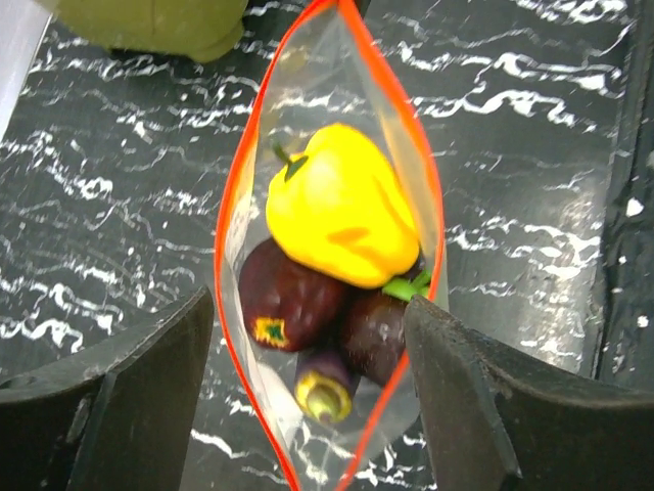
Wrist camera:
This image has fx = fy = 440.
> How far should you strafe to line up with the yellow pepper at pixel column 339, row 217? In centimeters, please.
1.6 to the right
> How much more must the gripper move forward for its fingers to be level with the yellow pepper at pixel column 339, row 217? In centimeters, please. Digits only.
7.5
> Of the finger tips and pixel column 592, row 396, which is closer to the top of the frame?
the finger tips
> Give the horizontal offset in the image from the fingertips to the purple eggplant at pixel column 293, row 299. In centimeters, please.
0.9 to the left
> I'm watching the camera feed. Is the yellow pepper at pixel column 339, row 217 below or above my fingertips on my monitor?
above
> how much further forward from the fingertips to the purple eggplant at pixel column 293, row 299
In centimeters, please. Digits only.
5.7
